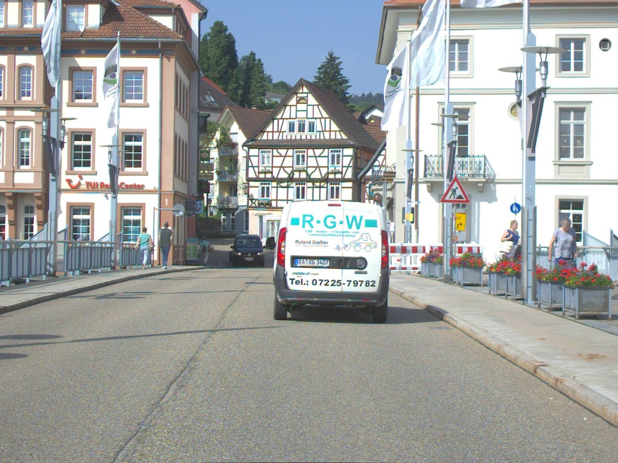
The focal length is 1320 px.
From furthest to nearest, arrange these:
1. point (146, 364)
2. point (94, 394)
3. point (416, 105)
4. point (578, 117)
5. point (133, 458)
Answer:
point (578, 117) → point (416, 105) → point (146, 364) → point (94, 394) → point (133, 458)

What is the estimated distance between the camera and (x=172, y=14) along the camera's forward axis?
216 feet

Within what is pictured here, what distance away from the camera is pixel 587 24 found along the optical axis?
51727 mm

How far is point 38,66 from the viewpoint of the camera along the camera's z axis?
62.2 m

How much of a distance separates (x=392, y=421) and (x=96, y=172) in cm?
5422

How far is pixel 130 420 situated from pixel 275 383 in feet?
8.81

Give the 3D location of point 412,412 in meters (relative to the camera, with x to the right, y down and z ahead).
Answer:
(0.80, 1.40, 10.29)

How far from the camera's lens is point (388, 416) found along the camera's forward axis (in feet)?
32.7

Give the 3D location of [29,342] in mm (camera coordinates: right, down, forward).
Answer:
(-3209, 1272, 15168)

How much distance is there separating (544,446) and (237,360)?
529 cm

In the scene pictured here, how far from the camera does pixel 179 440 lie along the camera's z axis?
340 inches

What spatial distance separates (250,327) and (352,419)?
829 centimetres

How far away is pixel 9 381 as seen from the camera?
37.6ft

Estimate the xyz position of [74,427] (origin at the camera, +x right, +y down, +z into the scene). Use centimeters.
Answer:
(-160, 133, 903)

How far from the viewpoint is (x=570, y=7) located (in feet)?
170

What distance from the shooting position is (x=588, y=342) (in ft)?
52.0

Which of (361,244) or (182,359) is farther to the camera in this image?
(361,244)

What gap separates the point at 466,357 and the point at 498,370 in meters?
1.45

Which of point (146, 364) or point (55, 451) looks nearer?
point (55, 451)

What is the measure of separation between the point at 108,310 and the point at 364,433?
12156mm

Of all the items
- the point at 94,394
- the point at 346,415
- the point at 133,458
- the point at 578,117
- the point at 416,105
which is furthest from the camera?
the point at 578,117

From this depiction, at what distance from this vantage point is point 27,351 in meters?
14.0

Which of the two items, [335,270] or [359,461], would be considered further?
[335,270]
